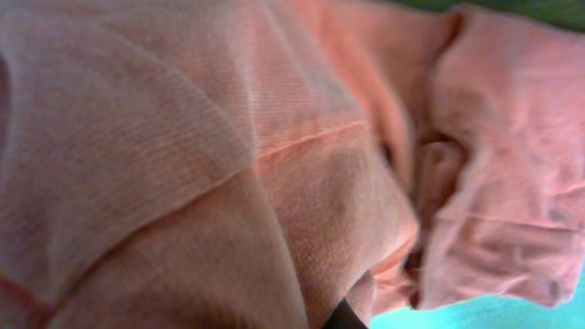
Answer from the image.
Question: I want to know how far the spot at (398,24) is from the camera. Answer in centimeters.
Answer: ~19.5 cm

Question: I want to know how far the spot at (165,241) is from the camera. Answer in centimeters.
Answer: ~6.0 cm

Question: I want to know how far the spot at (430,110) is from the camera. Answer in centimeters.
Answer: ~20.4 cm

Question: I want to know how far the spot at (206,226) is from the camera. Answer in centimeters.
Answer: ~6.3 cm

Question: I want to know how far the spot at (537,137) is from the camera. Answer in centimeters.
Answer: ~21.7 cm

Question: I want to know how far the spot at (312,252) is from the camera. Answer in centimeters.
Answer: ~8.4 cm

